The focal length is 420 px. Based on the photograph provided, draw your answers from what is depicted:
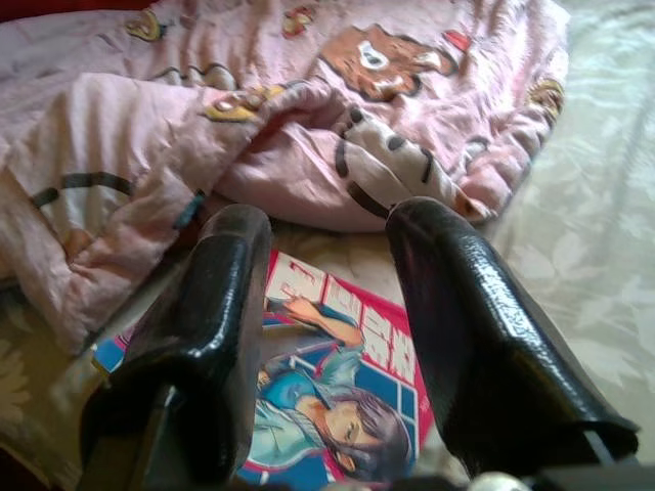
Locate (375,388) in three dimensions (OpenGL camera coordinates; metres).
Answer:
(0.031, -0.091, -0.253)

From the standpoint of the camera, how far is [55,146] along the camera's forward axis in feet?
1.007

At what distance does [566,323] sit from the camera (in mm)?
294

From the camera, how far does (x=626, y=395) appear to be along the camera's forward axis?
0.846 ft

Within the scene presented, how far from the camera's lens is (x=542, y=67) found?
0.543m

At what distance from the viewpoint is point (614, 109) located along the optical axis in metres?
0.502

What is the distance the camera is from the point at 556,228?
0.361 m

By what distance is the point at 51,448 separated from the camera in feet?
0.932

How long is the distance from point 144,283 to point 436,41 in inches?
21.70

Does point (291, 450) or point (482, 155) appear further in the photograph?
point (482, 155)

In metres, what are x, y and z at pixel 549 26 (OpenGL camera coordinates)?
(0.348, 0.334, -0.628)

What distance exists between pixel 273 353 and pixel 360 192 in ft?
0.473

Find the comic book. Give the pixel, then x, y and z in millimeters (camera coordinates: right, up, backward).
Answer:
(338, 399), at (8, -96, -248)

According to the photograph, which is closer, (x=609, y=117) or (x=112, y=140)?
(x=112, y=140)

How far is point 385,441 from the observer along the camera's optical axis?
9.07 inches

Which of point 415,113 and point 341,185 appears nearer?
point 341,185

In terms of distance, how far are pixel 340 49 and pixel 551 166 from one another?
0.338 m

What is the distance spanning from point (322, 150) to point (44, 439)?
0.298m
